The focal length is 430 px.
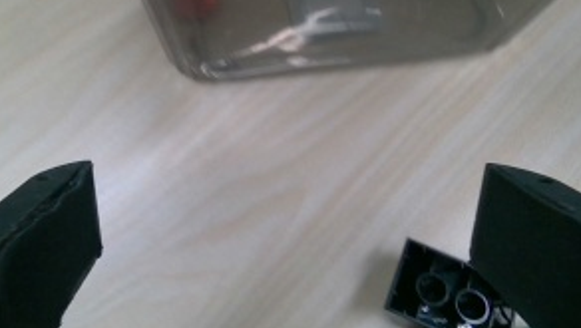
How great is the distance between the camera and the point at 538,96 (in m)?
0.25

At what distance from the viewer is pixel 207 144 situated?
224 mm

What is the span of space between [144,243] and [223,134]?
6.9cm

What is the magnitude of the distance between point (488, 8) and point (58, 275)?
0.905 ft

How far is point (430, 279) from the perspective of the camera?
0.607 feet

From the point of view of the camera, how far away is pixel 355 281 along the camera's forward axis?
0.20 meters

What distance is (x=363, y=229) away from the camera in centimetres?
21.3

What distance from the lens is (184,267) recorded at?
0.655 feet

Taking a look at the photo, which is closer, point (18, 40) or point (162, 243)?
point (162, 243)

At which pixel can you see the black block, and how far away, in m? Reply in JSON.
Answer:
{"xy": [440, 297], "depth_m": 0.184}

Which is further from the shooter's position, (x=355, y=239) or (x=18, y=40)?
(x=18, y=40)

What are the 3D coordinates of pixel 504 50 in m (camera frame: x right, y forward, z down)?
(0.122, 0.260, -0.065)

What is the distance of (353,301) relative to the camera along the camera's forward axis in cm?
20.0

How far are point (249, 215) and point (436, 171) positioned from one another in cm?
9.7

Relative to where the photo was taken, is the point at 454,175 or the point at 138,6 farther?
the point at 138,6

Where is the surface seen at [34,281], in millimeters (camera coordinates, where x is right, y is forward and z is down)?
(-42, 66, 19)

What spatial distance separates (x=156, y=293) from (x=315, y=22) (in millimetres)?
173

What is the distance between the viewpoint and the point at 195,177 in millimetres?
217
